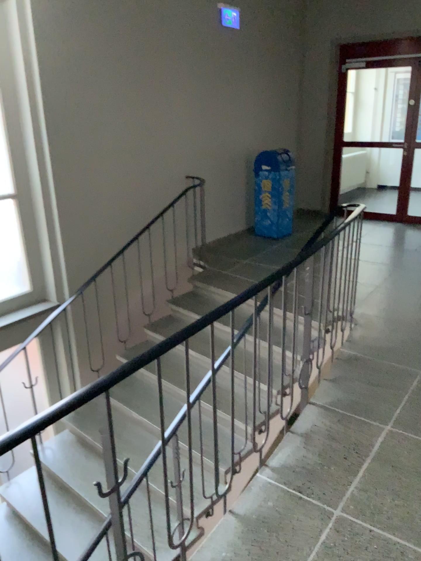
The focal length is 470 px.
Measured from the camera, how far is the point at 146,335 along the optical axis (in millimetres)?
4465

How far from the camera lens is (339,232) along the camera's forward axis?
302 centimetres

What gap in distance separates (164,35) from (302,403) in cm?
375

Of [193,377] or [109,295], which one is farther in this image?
[109,295]

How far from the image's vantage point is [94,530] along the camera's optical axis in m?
3.27

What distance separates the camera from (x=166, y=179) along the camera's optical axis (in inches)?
196

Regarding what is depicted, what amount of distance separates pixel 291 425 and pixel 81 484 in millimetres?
1979

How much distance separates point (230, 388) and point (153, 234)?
9.64ft

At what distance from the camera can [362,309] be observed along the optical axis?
156 inches

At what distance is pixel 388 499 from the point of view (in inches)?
78.4

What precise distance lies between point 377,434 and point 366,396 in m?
0.33

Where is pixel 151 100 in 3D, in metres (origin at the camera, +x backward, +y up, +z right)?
(-4.57, 1.69, -0.57)

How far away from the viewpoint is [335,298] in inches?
121

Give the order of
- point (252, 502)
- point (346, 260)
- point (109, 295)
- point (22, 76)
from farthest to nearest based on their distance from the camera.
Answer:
point (109, 295), point (22, 76), point (346, 260), point (252, 502)

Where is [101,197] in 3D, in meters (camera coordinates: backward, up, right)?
(-4.29, 0.71, -1.00)

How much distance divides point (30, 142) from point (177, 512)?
9.61 ft

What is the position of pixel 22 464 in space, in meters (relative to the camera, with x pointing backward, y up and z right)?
(-3.74, -1.52, -1.49)

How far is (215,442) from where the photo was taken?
82.8 inches

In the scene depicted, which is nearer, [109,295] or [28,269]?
[28,269]

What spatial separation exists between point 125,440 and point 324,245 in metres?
2.01

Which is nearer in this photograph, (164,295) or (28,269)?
(28,269)

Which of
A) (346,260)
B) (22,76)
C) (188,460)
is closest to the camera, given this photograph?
(188,460)

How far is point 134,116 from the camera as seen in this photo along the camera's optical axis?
4422 mm
